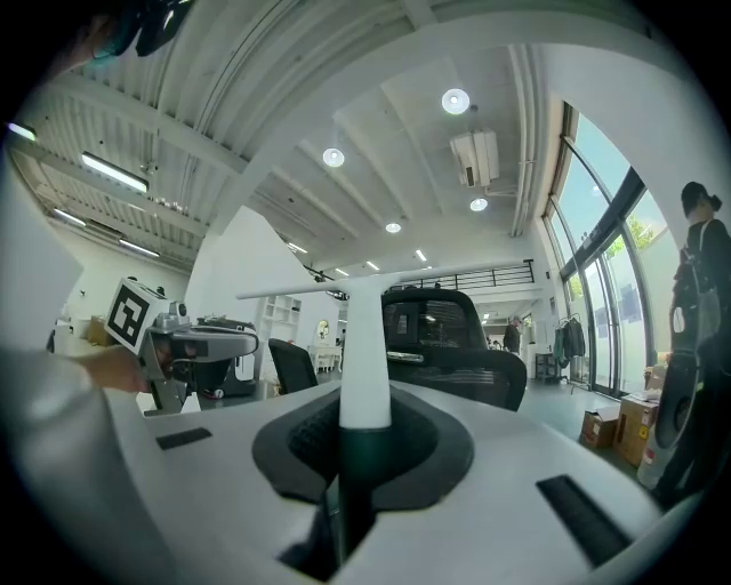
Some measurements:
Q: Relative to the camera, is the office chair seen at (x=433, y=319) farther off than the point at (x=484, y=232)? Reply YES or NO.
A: NO
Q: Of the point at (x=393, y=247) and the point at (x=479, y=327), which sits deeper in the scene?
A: the point at (x=393, y=247)
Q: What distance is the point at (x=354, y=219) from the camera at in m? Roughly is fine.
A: 6.3m
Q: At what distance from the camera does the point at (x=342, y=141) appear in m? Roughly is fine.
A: 3.6m
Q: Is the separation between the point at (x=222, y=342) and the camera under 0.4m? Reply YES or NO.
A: YES
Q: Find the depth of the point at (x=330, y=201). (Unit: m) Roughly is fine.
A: 5.5m
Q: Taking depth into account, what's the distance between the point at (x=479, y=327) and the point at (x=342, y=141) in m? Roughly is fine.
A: 5.3m
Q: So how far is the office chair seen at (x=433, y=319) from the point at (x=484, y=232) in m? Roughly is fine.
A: 6.1m
